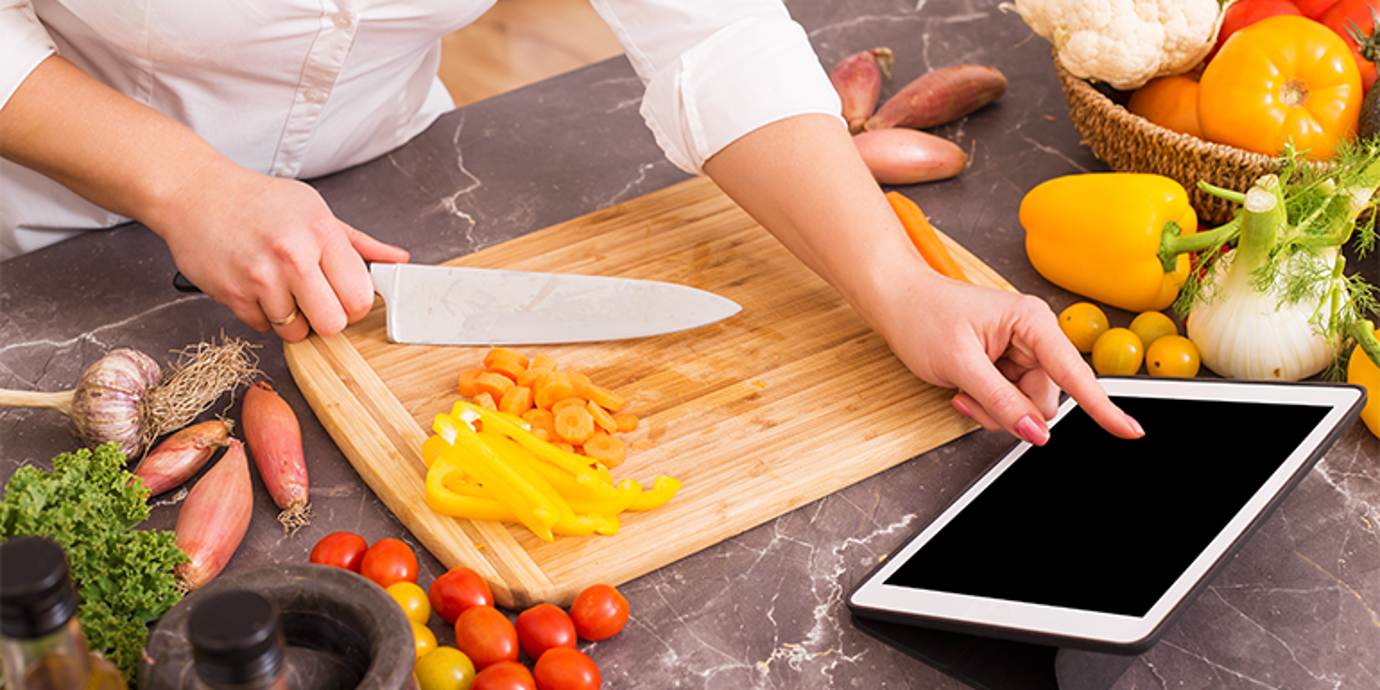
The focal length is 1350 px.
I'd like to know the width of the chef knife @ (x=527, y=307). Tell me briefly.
The chef knife @ (x=527, y=307) measures 1.5 inches across.

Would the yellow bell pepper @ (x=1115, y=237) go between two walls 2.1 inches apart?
No.

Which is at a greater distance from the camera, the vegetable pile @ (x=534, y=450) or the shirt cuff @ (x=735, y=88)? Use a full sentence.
Between the shirt cuff @ (x=735, y=88) and the vegetable pile @ (x=534, y=450), the one that lies farther from the camera is the shirt cuff.

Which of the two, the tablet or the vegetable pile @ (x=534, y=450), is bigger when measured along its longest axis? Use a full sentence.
When sizing up the tablet and the vegetable pile @ (x=534, y=450), the larger one is the tablet.

